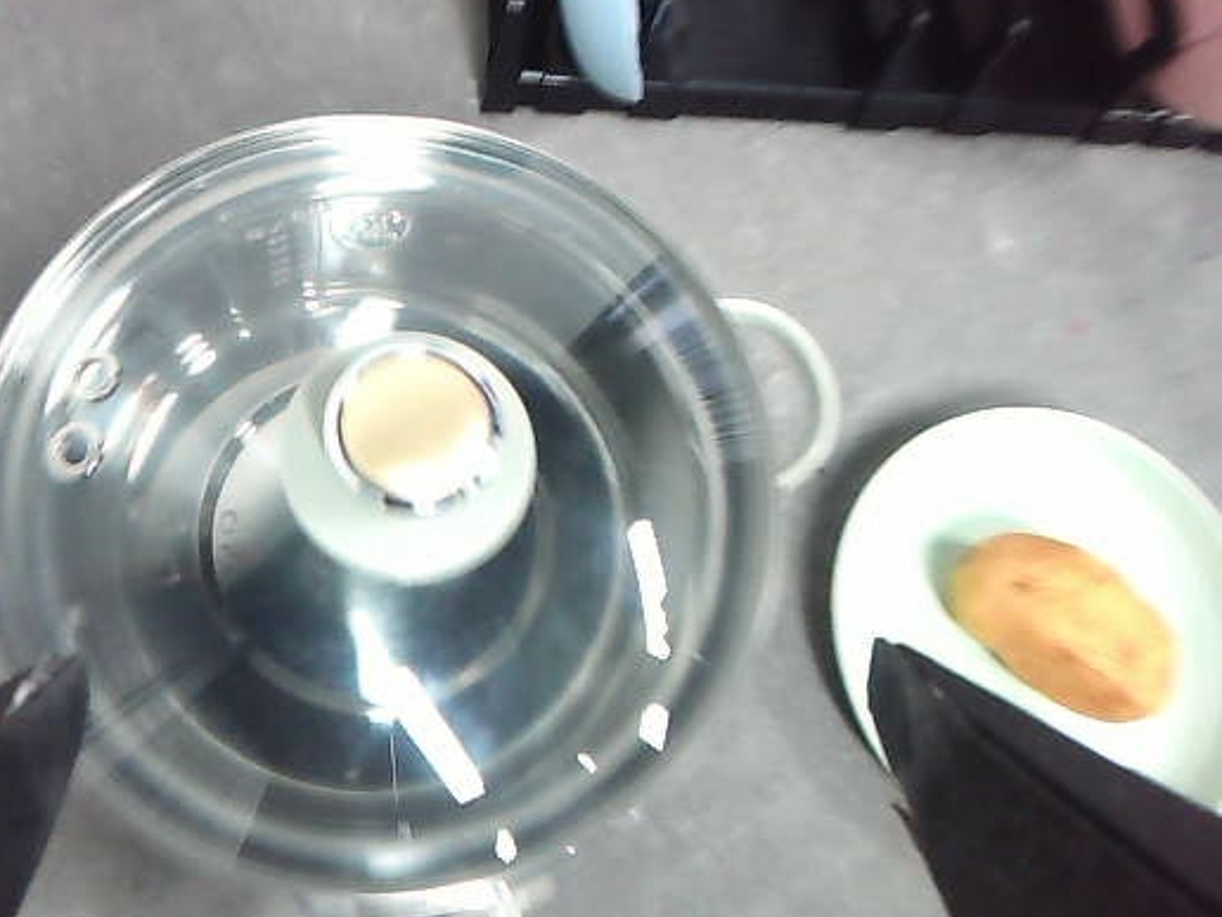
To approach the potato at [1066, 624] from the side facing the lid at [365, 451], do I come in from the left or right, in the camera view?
Left.
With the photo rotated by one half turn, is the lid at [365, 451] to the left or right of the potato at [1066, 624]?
Right.
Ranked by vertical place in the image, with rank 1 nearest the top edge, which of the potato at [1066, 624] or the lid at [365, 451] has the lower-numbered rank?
The lid.
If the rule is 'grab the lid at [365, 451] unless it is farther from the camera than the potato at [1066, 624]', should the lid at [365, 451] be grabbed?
Yes.
